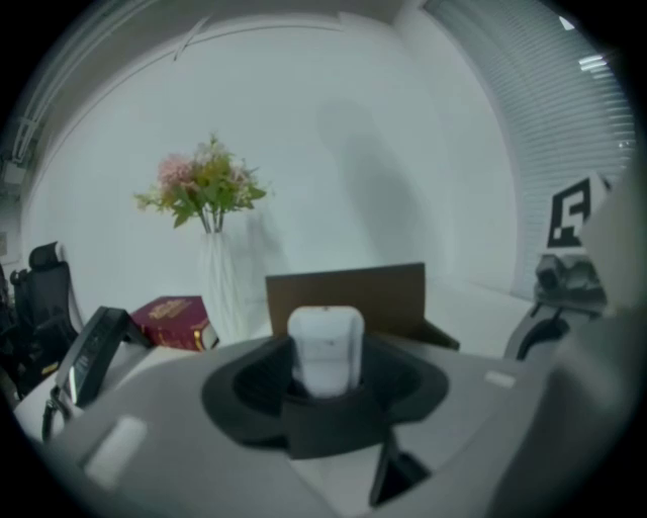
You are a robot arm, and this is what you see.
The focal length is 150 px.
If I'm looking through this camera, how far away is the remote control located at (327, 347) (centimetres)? Approx. 8.7 centimetres.
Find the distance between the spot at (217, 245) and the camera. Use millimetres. Approx. 213 millimetres.
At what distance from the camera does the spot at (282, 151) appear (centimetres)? Approx. 39.9 centimetres.
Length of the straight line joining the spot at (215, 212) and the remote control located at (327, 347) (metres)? Approx. 0.258 metres.
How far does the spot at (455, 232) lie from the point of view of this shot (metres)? Approx. 0.526 metres.
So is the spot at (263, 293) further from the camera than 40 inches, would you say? No.
